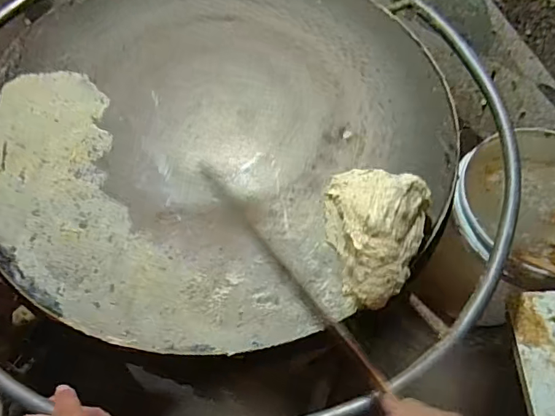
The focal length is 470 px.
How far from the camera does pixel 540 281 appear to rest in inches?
29.99

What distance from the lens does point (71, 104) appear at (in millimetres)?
647

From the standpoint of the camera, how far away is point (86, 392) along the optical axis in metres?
1.172

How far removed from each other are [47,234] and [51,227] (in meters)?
0.010

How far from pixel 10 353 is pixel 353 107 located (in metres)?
1.097

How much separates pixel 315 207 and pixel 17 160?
387mm

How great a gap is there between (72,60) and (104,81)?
0.068m

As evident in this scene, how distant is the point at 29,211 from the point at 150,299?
0.195 m

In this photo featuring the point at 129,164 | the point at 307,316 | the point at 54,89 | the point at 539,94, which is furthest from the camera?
the point at 539,94

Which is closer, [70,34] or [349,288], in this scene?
[349,288]

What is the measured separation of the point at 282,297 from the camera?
514mm

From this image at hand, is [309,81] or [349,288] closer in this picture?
[349,288]

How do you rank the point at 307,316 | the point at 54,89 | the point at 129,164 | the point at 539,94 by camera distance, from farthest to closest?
the point at 539,94 → the point at 54,89 → the point at 129,164 → the point at 307,316

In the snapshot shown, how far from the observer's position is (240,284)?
0.524 m

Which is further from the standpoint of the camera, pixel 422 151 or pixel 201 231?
pixel 422 151

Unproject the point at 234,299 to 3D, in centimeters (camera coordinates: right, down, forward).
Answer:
(-4.9, 10.2, 51.4)

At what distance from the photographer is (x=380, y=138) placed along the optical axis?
24.77 inches

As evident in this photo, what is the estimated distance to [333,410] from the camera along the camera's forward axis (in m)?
0.470

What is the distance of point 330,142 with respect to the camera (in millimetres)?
624

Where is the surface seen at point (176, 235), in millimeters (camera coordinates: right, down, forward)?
(-120, 33, 551)

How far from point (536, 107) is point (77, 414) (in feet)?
3.154

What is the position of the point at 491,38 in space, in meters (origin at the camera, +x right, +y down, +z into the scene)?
(0.408, -0.320, 0.943)

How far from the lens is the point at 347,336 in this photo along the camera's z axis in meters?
0.472
